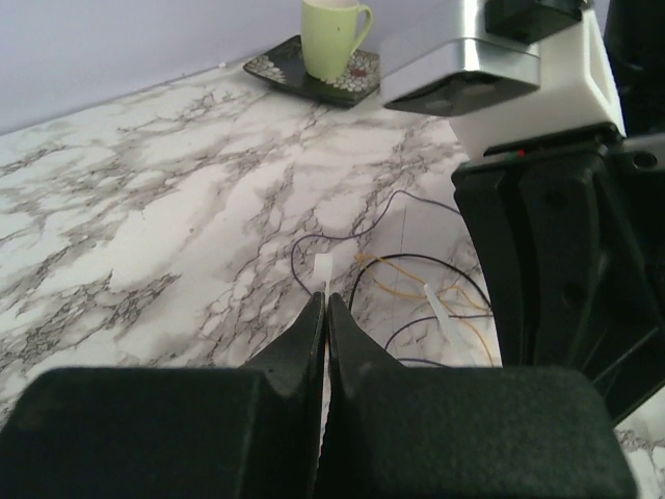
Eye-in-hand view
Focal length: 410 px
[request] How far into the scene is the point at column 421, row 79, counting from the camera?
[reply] 12.6 centimeters
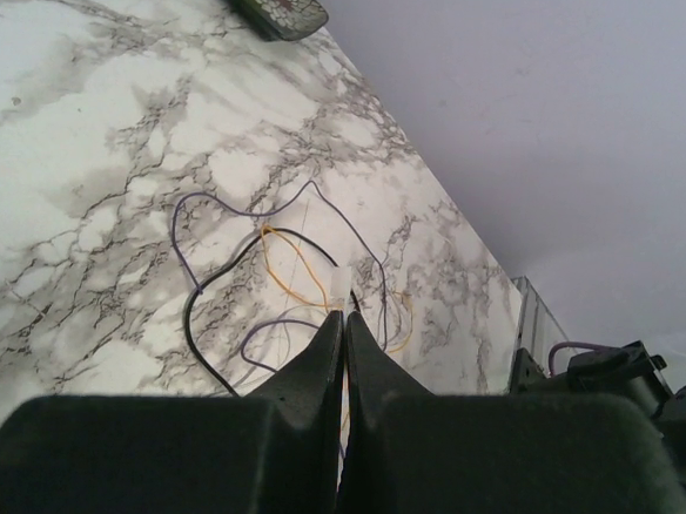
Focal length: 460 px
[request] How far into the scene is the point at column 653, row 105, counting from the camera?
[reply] 62.3 centimeters
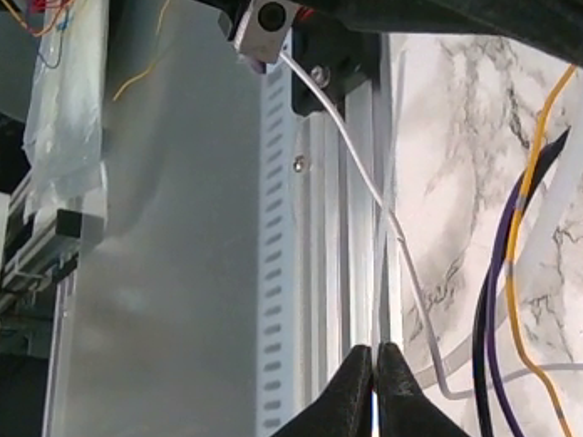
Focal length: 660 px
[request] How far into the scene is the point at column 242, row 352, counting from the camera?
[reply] 40.3 centimeters
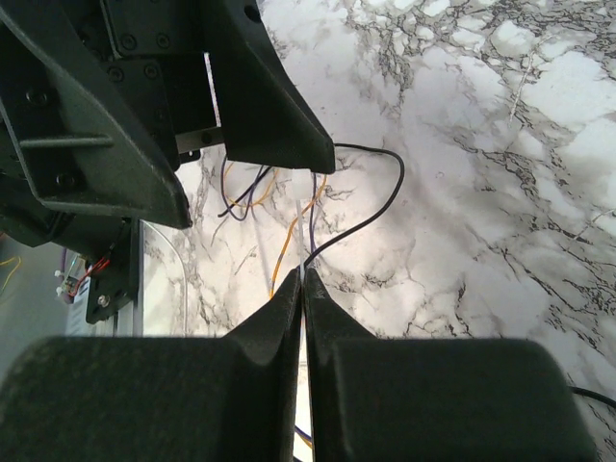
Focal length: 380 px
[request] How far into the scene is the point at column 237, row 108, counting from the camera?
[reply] 16.7 centimeters
